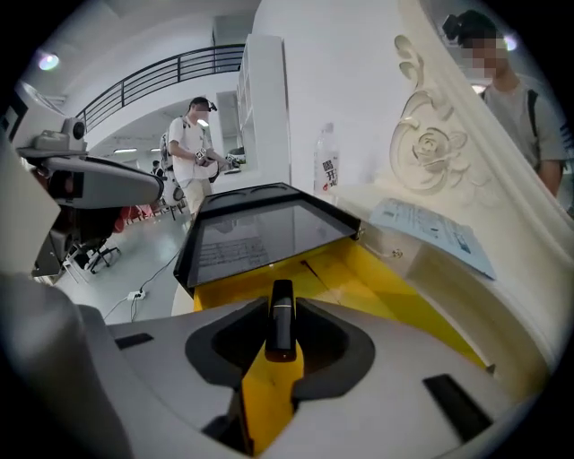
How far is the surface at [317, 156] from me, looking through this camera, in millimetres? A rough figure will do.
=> The depth is 290 mm.
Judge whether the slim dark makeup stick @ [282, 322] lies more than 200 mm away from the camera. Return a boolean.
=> False
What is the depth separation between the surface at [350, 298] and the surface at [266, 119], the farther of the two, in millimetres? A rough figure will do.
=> Roughly 646 mm farther from the camera.
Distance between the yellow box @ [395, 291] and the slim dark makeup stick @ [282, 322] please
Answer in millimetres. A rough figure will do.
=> I get 123 mm.
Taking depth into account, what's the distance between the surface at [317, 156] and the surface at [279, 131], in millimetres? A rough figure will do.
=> ~803 mm
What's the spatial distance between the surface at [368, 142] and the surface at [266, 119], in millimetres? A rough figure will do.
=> Around 785 mm.
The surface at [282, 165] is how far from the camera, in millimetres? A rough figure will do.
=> Its depth is about 1000 mm.
